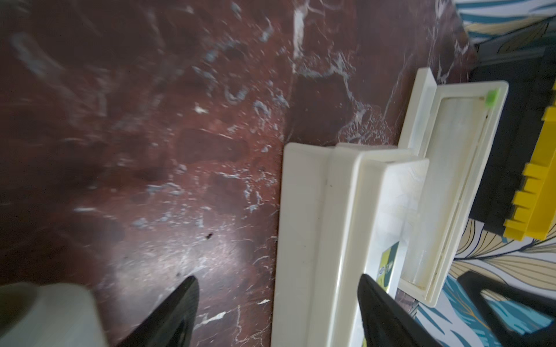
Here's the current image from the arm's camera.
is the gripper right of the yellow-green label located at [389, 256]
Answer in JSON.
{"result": false}
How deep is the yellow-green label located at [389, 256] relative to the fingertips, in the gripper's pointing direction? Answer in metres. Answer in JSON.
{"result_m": 0.044}
